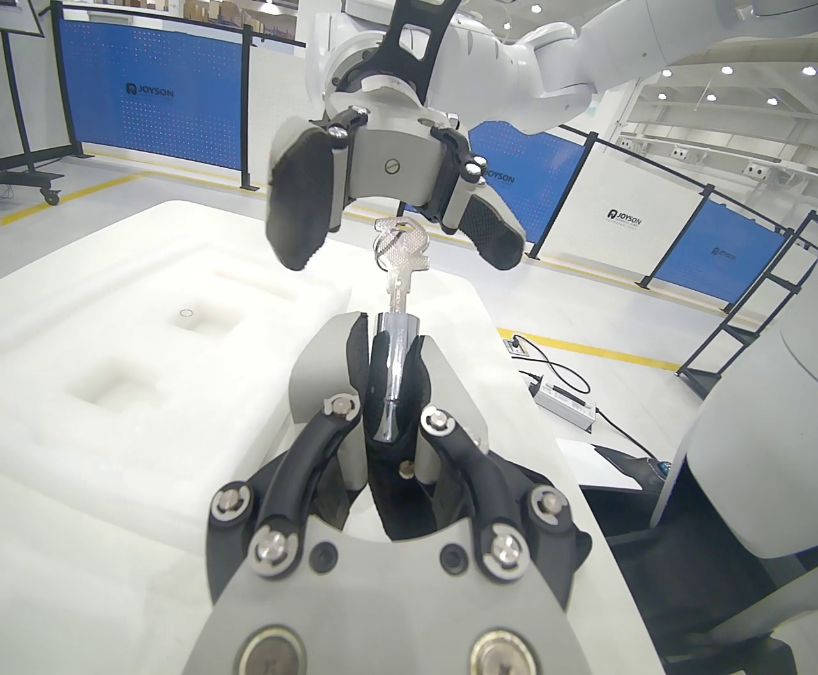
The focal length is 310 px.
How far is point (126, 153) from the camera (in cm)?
262.5
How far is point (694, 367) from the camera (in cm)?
208.7
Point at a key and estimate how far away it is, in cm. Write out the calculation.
Position in the image: (401, 242)
Opposite edges: (378, 264), (428, 265)
Size in the image = sqrt((428 - 378)^2 + (265 - 264)^2) = 50 px
Real size: about 2.3 cm
Depth = focal length * real size / size in the image = 310 * 2.3 / 50 = 14.3 cm
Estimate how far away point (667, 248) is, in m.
3.22
